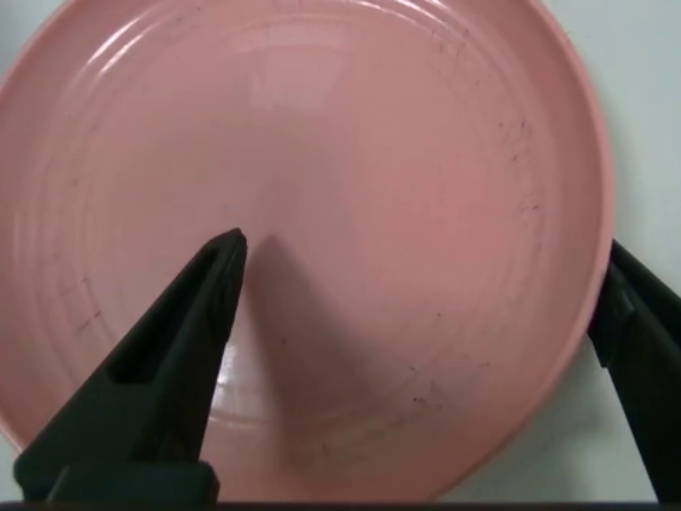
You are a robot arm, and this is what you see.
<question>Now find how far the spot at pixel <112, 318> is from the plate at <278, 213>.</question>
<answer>approx. 54 mm</answer>
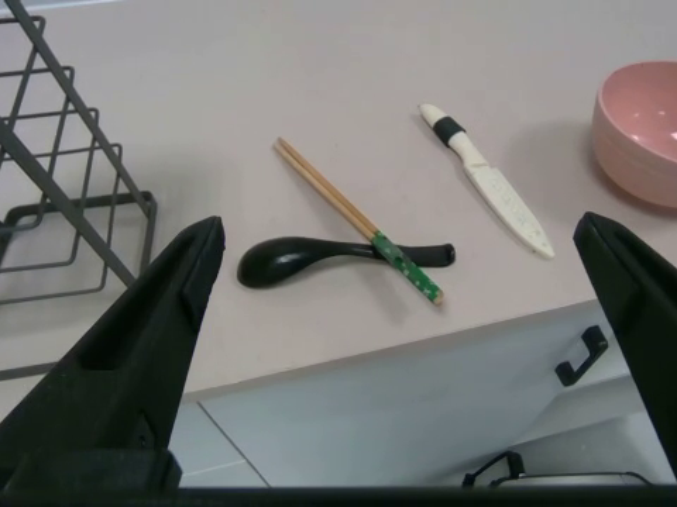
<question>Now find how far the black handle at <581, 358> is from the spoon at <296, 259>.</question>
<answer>approx. 327 mm</answer>
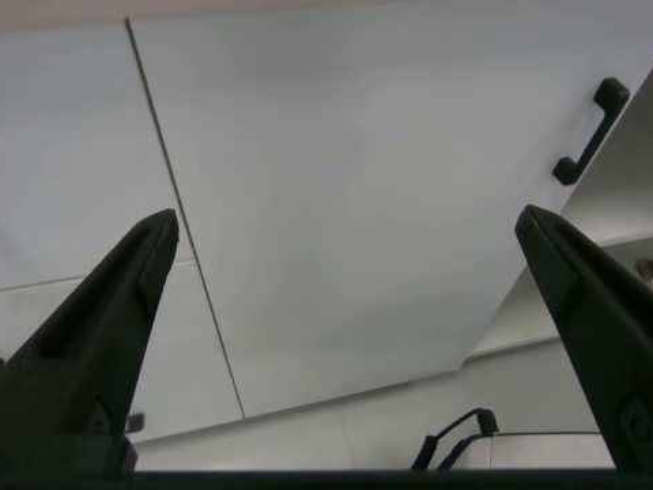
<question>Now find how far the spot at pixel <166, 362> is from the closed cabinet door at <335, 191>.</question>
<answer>approx. 316 mm</answer>
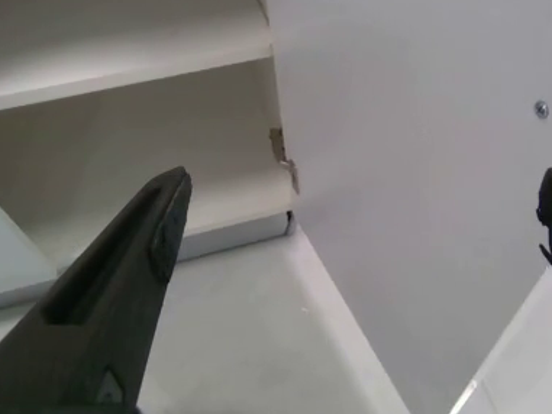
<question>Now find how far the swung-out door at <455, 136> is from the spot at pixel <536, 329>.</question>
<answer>approx. 556 mm</answer>
